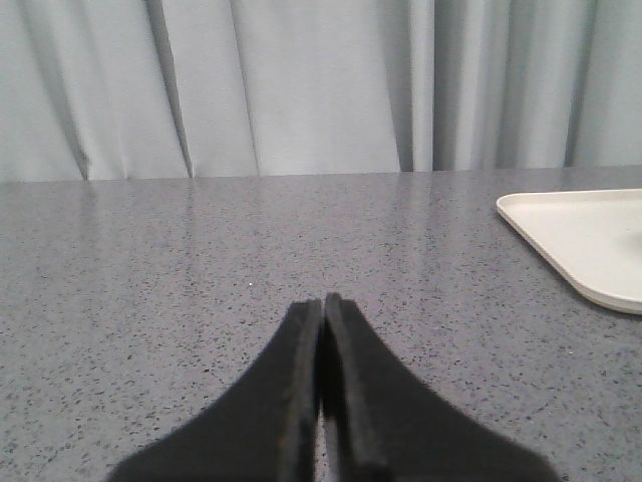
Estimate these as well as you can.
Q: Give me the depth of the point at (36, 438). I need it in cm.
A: approx. 22.2 cm
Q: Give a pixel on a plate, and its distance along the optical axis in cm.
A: (587, 235), 41.8 cm
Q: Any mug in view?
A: no
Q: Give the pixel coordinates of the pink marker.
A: I can't see the pink marker here.
